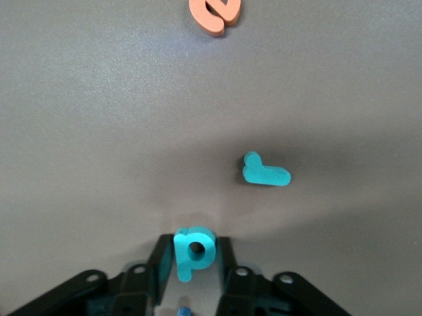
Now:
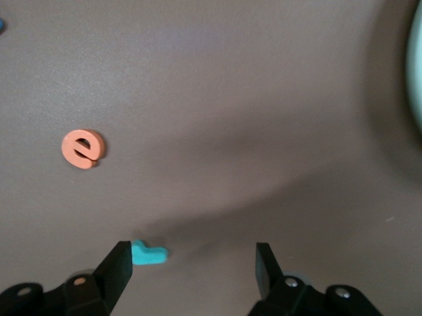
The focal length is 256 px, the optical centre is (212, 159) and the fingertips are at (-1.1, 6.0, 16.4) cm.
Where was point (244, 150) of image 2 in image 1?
out of view
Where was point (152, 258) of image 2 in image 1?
[271, 177]
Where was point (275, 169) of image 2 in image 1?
out of view
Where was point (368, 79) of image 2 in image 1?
out of view
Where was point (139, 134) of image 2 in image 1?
out of view
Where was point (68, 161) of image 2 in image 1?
[194, 17]
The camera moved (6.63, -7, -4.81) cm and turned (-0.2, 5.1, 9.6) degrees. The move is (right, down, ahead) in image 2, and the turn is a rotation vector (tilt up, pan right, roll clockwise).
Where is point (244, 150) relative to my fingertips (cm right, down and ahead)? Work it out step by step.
Match in image 1: out of view, so can't triangulate
Estimated depth ≈ 18.9 cm
Right of the camera = (x - centre x) · depth / focal length = (244 - 212) · 18.9 / 256 = 2.4 cm
Down from the camera = (y - centre y) · depth / focal length = (150 - 159) · 18.9 / 256 = -0.7 cm
Offset = (right, down, depth) - fingertips = (2.4, -0.7, 18.9) - (-1.1, 6.0, 16.4) = (3.5, -6.7, 2.5) cm
Would the fingertips close on that exact spot? no
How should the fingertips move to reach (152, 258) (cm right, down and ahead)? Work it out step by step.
Match in image 1: (271, 177)
Lens distortion: small
Without the rotation = (271, 177) rotated by (0.2, -5.1, -9.6) degrees = (250, 168)
Parallax in x = 250 - 152 = 98 px
Pixels from centre = 250 - 212 = 38 px
Depth = (focal length · move right - pixels from centre · move ahead) / parallax = (256 · 6.63 - 38 · (-4.81)) / 98 = (1697.28 - (-182.78)) / 98 = 1880.06 / 98 = 19.2 cm
Right of the camera = (x - centre x) · depth / focal length = (152 - 212) · 19.2 / 256 = -4.5 cm
Down from the camera = (y - centre y) · depth / focal length = (258 - 159) · 19.2 / 256 = 7.4 cm
Offset = (right, down, depth) - fingertips = (-4.5, 7.4, 19.2) - (-1.1, 6.0, 16.4) = (-3.4, 1.4, 2.8) cm
Would the fingertips close on that exact spot? no
